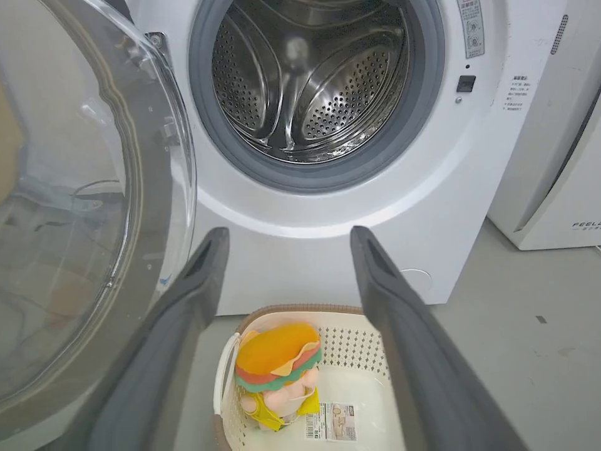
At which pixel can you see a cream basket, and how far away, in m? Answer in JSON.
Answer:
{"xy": [361, 351], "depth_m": 0.553}

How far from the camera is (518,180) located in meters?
0.818

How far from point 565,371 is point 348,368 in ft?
1.384

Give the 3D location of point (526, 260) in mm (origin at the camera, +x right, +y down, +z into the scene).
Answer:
(613, 96, 824)

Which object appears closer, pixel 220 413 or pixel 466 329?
pixel 220 413

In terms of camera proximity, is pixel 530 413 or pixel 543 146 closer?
pixel 530 413

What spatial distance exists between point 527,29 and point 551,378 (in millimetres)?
602

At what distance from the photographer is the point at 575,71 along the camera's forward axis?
0.617 metres

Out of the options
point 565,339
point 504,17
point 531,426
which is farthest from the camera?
point 565,339

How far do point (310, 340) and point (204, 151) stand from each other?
1.088 ft

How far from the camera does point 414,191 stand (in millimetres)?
509

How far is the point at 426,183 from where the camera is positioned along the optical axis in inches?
19.66

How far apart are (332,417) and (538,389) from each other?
1.261ft

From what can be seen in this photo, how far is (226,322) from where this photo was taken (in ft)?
2.182

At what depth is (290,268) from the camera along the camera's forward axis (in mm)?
574

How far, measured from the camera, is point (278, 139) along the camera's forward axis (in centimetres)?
74.8

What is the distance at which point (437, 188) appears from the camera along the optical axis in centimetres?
49.1

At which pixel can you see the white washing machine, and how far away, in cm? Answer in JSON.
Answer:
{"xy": [323, 251], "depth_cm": 55.4}

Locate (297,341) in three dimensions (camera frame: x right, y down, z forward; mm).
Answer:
(-5, 177, 472)
